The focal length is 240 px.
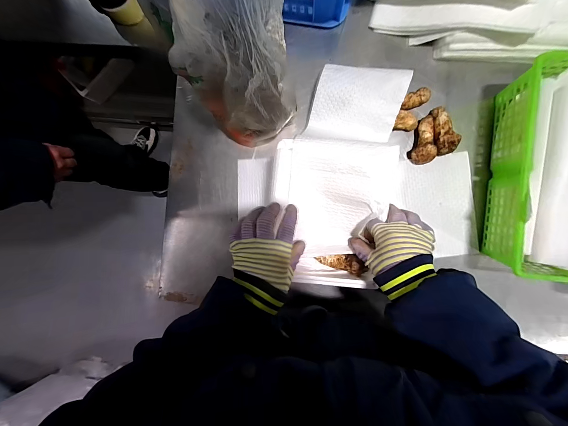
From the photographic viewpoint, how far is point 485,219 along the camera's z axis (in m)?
0.467

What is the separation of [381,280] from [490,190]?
1.070 feet

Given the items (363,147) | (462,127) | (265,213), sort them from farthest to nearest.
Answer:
1. (462,127)
2. (363,147)
3. (265,213)

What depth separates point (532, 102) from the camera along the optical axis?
1.194 ft

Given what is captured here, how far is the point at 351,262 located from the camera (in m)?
0.387

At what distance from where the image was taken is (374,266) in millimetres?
333

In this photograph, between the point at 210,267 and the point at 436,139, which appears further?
the point at 210,267

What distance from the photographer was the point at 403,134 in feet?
1.571

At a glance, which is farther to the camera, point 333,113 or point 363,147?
point 333,113

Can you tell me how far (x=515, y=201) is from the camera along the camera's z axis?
0.398 metres

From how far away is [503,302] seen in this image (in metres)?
0.472

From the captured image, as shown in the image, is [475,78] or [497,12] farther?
[475,78]

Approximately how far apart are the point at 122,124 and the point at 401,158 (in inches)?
60.37

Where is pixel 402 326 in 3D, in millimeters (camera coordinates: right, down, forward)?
(139, 133, 281)

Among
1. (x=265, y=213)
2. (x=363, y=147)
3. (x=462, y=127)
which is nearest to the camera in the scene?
(x=265, y=213)

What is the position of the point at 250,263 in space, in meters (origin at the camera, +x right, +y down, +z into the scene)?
(-0.043, 0.065, 0.310)

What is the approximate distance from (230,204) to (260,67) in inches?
10.80

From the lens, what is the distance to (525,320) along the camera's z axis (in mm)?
471

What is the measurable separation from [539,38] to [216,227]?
2.208 feet

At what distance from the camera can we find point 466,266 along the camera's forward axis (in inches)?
18.97

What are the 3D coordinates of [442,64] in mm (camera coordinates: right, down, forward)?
(305, -287, 464)

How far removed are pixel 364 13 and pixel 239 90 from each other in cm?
33.8

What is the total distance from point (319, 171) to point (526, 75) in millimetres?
368
